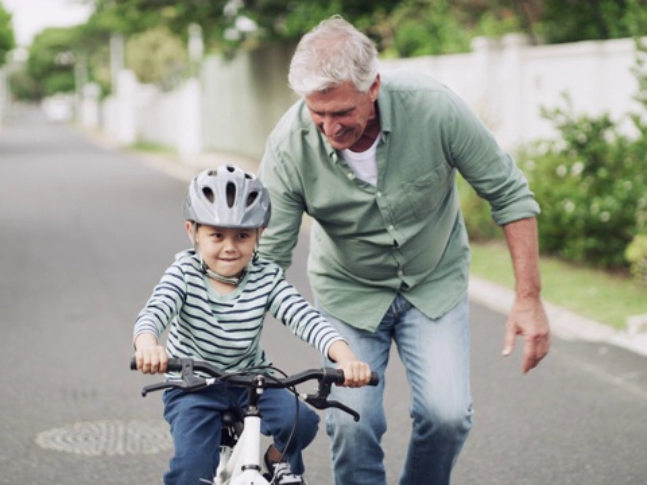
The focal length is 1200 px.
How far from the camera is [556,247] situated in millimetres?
11938

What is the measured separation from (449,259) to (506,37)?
460 inches

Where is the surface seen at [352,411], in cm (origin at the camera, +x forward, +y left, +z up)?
(344, -8, -49)

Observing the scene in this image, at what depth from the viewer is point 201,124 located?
133ft

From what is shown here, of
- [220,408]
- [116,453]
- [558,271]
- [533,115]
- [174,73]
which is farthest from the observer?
[174,73]

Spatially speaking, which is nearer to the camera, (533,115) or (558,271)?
(558,271)

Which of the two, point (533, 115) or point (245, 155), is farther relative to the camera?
point (245, 155)

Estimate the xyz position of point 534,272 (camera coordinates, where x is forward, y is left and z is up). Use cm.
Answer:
(387, -68, -10)

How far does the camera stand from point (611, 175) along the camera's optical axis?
11359mm

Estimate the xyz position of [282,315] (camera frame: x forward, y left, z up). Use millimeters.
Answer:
(3539, 121, -217)

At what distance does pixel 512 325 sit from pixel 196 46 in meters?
36.0

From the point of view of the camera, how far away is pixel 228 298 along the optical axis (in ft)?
11.5

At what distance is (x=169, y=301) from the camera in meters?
3.42

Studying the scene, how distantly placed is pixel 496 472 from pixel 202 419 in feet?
7.82

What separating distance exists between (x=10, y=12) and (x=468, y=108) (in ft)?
213

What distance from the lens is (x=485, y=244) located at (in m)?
13.4

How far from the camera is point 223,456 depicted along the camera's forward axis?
3.58m

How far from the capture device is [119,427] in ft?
20.4

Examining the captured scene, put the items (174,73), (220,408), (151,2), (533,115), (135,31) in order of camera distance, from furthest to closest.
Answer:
(174,73) → (135,31) → (151,2) → (533,115) → (220,408)

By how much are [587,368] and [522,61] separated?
819 cm

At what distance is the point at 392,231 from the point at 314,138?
400 mm

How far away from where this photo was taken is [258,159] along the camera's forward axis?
30922 millimetres

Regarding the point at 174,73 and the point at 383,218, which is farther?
the point at 174,73
